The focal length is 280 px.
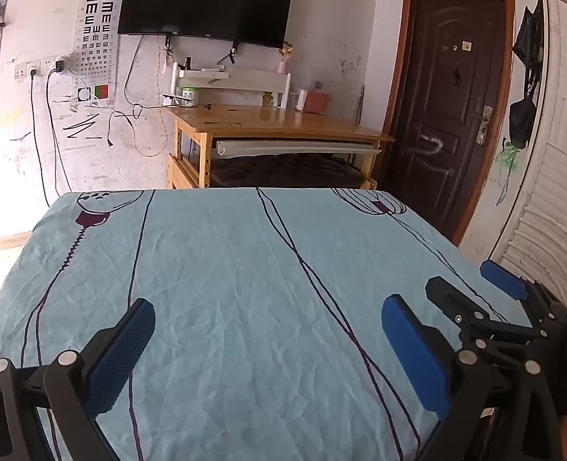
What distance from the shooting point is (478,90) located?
1278 millimetres

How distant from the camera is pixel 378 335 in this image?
20.8 centimetres

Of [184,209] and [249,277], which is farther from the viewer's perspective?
[184,209]

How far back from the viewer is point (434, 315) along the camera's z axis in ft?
0.778

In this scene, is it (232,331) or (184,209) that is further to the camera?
(184,209)

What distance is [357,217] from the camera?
39.8cm

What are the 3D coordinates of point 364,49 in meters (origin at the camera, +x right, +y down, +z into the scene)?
(0.673, -1.432, 1.786)

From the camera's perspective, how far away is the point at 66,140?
104.9 cm

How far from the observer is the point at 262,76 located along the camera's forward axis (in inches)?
57.98

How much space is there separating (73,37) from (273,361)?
158.5cm

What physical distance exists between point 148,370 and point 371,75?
2.339 m

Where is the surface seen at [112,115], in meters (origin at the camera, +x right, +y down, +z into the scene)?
(-0.887, -0.603, 1.143)

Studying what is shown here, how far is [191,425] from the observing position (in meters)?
0.120

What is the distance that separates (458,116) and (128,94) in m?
2.025

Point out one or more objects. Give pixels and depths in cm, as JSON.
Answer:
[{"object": "blue tablecloth", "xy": [220, 277], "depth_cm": 24.2}]

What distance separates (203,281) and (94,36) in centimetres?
146.8

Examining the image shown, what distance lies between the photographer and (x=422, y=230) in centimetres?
40.1
